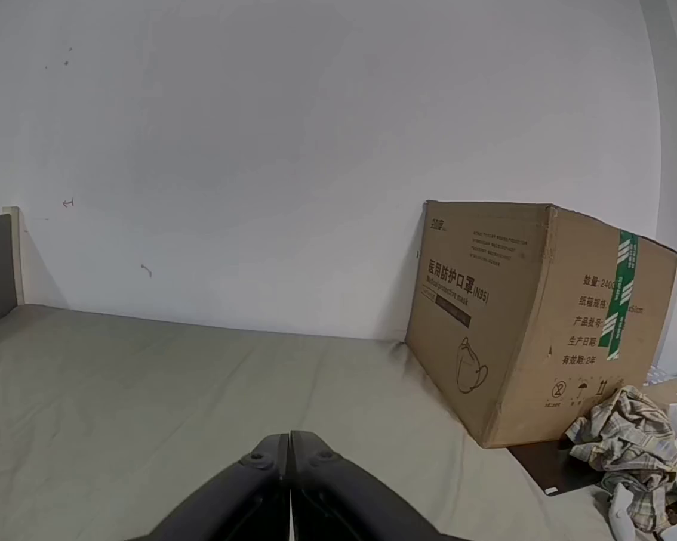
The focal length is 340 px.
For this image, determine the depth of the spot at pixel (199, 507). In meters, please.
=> 0.058 meters
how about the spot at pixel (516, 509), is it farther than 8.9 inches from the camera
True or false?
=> true
